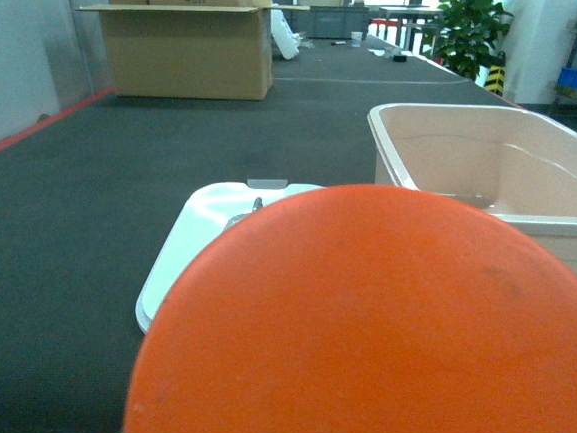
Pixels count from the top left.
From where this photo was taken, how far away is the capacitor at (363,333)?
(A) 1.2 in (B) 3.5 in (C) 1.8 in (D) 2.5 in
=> D
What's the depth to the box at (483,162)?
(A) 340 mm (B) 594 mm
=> B
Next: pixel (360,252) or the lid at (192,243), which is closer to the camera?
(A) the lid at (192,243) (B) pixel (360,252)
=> B
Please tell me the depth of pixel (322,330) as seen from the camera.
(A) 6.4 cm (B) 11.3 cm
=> A
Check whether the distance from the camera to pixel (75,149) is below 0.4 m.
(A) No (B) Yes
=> A
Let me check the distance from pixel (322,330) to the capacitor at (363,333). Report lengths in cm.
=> 0.7 cm
